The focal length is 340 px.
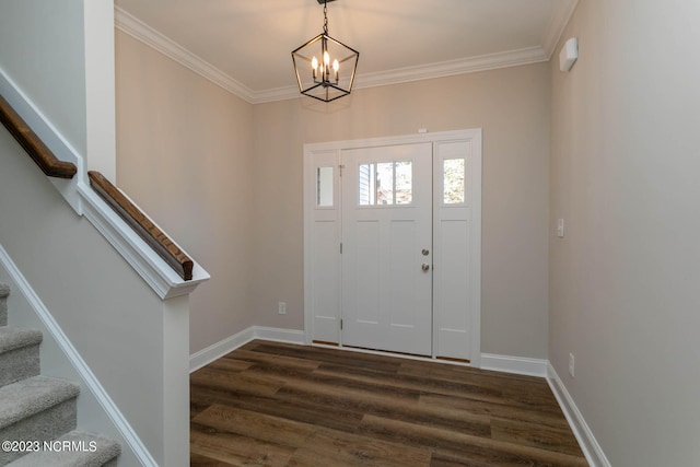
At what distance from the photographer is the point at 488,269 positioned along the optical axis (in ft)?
10.2

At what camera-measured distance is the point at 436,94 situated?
3246 millimetres

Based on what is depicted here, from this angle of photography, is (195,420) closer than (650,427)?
No

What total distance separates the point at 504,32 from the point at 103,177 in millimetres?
2896

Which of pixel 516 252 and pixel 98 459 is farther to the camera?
pixel 516 252

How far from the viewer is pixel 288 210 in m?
3.78

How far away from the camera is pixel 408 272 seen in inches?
132

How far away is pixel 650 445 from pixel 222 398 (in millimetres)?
2481

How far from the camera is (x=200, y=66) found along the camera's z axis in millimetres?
3115

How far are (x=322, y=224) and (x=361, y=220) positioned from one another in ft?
1.45

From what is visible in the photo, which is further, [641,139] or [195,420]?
[195,420]

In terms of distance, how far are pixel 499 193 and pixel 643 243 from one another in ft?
5.77

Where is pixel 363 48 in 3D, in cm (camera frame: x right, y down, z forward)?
(12, -158, 292)

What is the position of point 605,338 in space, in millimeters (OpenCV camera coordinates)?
(1287, 529, 1722)

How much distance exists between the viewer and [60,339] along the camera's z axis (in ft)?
4.96

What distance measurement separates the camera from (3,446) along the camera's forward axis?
3.98ft

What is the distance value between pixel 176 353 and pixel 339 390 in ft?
5.30

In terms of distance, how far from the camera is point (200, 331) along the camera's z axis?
3148mm

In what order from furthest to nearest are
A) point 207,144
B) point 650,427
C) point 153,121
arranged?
point 207,144
point 153,121
point 650,427

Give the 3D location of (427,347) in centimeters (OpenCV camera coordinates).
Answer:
(75, 110, 331)

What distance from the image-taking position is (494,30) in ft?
8.69

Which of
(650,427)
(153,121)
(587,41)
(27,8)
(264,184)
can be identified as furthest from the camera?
(264,184)

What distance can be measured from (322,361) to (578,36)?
3.21m
